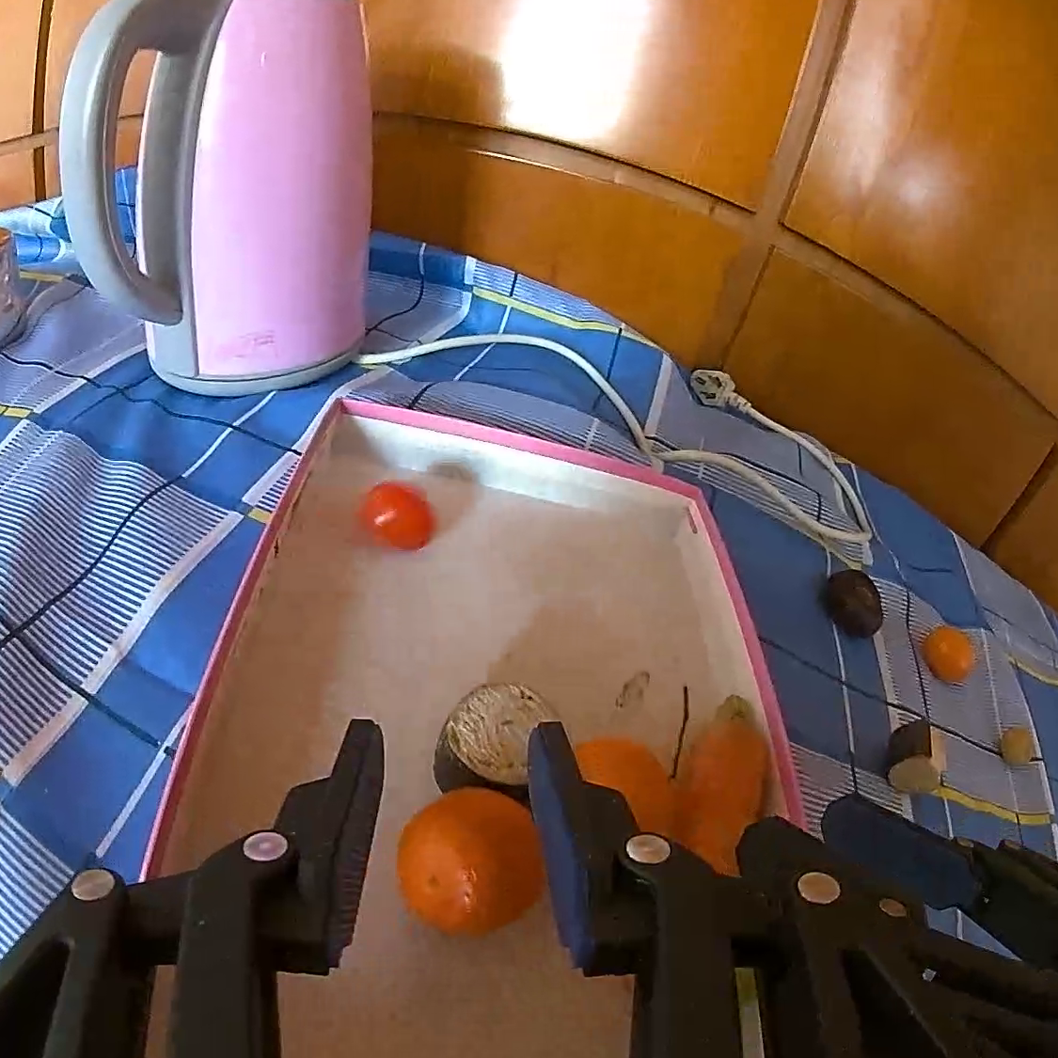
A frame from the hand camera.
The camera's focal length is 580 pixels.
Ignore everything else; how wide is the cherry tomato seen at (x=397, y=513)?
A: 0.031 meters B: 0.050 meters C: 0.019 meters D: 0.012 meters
A
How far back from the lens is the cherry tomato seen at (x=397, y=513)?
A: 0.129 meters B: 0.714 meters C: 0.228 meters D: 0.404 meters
C
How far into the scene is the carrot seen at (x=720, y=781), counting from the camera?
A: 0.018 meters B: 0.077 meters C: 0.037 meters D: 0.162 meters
D
